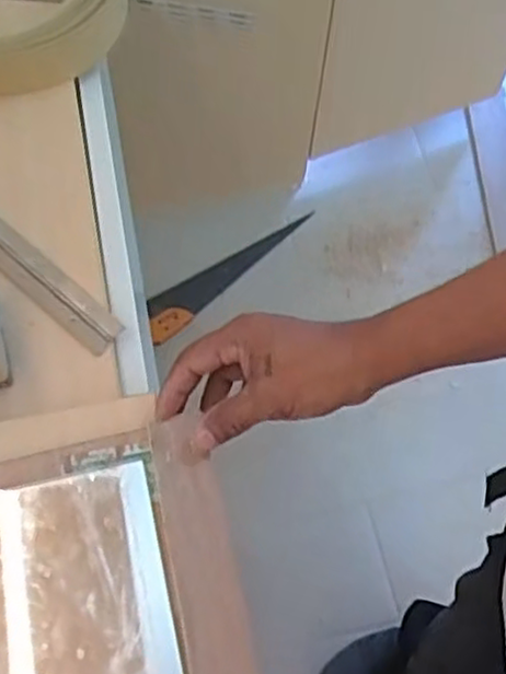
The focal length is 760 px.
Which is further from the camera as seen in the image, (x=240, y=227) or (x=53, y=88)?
(x=240, y=227)

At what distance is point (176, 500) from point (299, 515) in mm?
899

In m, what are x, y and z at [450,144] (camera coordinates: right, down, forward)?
(0.419, -0.408, 1.599)

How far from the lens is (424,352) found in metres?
0.45

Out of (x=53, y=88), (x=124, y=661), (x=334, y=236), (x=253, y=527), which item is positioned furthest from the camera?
(x=334, y=236)

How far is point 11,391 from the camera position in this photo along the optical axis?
56.1 cm

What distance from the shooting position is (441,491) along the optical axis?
133.2 centimetres

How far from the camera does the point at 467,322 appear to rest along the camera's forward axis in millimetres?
438

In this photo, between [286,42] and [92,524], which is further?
[286,42]

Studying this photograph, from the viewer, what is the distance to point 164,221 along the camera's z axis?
1479 mm

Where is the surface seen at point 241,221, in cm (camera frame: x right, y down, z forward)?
(-2.3, -23.2, 151.9)

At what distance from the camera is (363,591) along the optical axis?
1304mm

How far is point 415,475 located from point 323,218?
53.1 centimetres

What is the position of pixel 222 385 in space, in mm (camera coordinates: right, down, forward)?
(-21, 34, 532)

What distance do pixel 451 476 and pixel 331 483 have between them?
0.21 meters

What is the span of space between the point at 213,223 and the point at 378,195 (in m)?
0.35

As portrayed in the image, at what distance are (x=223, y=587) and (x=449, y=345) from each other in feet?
0.68

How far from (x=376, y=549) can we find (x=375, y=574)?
0.04 meters

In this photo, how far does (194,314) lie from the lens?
1.44m

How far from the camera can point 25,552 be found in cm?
48.5

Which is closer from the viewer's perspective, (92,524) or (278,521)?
(92,524)

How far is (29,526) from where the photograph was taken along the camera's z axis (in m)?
0.49

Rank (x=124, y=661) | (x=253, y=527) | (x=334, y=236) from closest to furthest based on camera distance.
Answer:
(x=124, y=661) → (x=253, y=527) → (x=334, y=236)
